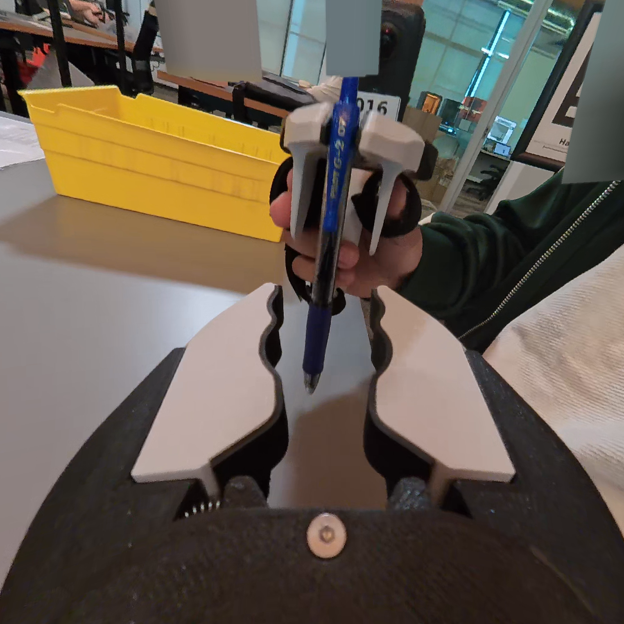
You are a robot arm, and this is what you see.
<question>Which of the blue pen located at <337, 173> and the surface at <544, 525> is at the greater distance from the camera?</question>
<answer>the blue pen located at <337, 173></answer>
<question>Is the surface at <517, 500> or is the surface at <517, 288> the farther one from the camera?</question>
<answer>the surface at <517, 288></answer>
<question>Judging from the image, how far is the grey table located at <67, 343> from the blue pen located at <337, 173>?</question>
<answer>around 8.8 inches</answer>
<question>What is the distance between the camera and the surface at <453, 118>?</question>
<answer>around 185.1 inches</answer>
<question>Where along the depth axis is the grey table located at <67, 343>, counting from the camera?</question>
<answer>around 9.4 inches</answer>
<question>What's the distance to the surface at <62, 46> from the camera position?</question>
<answer>around 39.0 inches</answer>
